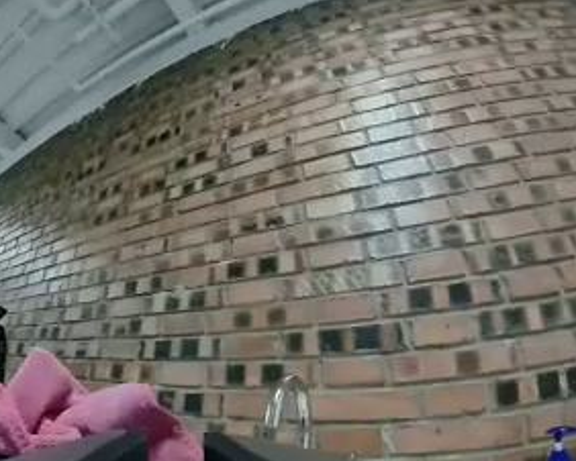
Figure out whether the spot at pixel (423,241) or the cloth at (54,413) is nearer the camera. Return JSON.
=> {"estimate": "cloth at (54,413)"}
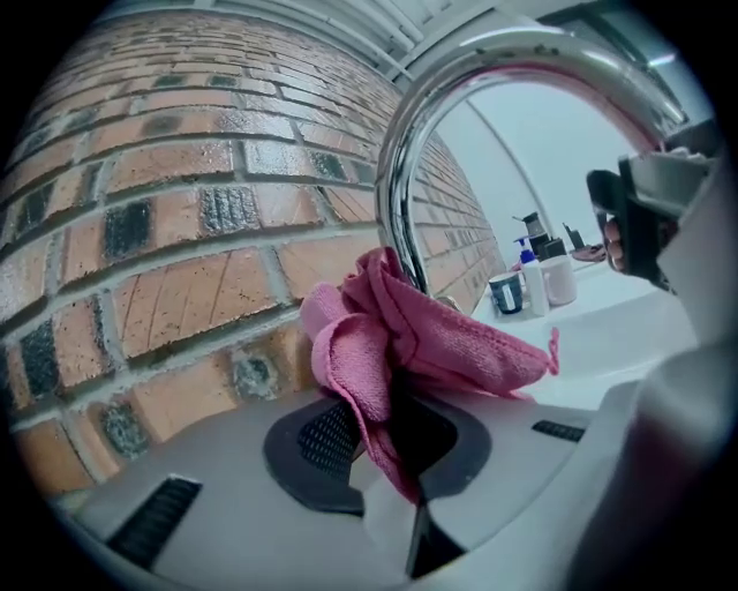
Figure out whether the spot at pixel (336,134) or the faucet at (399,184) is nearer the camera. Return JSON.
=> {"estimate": "faucet at (399,184)"}
